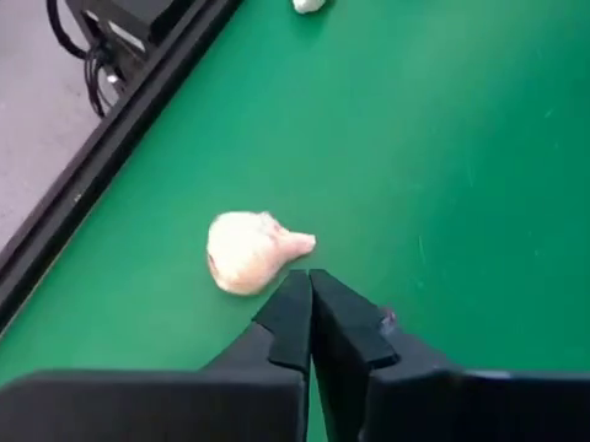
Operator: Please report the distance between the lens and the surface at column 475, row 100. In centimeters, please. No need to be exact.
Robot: 29 centimeters from the camera.
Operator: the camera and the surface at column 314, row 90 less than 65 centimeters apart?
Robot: yes
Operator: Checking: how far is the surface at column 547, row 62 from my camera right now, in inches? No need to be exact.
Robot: Its depth is about 12 inches.
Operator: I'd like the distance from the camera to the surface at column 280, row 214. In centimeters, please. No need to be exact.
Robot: Maybe 25 centimeters.
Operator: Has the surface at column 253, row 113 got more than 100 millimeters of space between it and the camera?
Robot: yes
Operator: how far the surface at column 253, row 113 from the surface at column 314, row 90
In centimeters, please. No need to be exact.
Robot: roughly 5 centimeters
